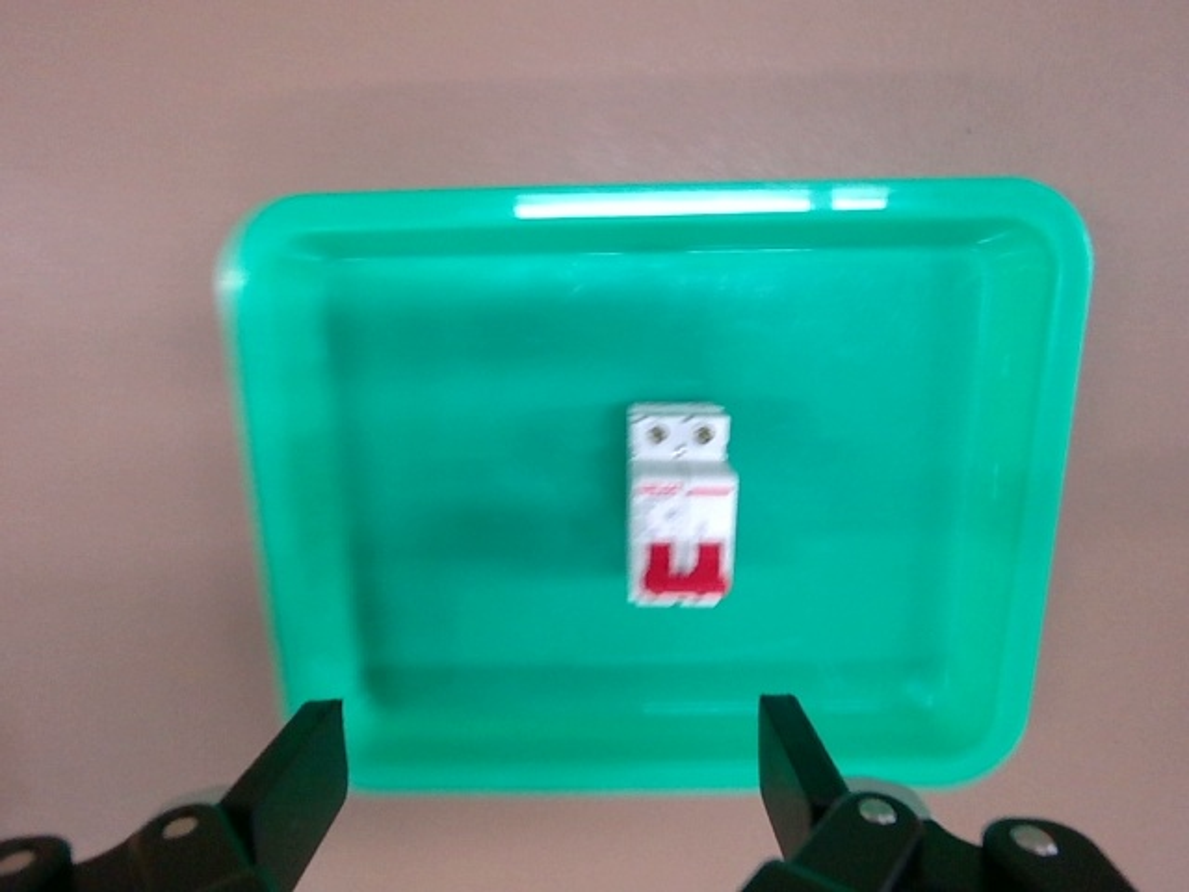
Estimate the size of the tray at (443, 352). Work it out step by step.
Physical size ~ 33.5 cm
Opposite edges: (254, 496), (1062, 479)
Size in pixels = sqrt((1062 - 254)**2 + (496 - 479)**2) = 808 px
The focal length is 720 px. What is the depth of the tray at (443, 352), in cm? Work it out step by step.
Distance = focal length * physical size / size in pixels = 720 * 33.5 / 808 = 29.9 cm
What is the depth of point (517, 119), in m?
0.286
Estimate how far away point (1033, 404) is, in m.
0.289
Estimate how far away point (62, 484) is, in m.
0.327
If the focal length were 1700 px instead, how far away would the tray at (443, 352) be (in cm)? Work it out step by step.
Distance = focal length * physical size / size in pixels = 1700 * 33.5 / 808 = 70.5 cm
